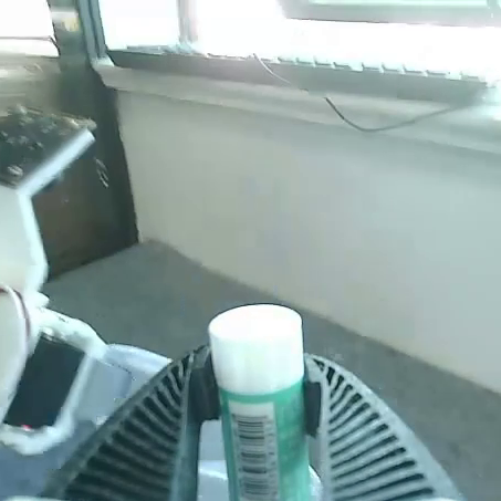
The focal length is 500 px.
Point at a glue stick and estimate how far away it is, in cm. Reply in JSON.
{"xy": [254, 340], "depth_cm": 10.8}
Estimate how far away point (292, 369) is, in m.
0.114
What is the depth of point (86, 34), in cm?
64.3
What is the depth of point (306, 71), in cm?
45.9
